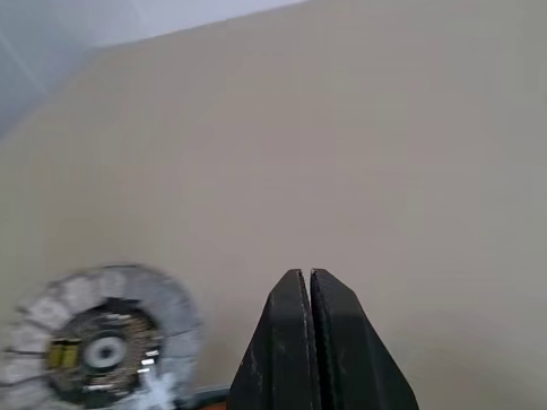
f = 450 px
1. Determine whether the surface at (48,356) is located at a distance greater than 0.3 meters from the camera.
no
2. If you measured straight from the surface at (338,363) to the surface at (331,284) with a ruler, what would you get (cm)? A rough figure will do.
2 centimeters
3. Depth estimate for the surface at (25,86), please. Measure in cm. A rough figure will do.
95 centimeters
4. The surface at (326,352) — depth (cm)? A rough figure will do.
7 centimeters
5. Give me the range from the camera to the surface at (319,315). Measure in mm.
82 millimeters
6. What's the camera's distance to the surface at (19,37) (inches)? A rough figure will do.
35 inches
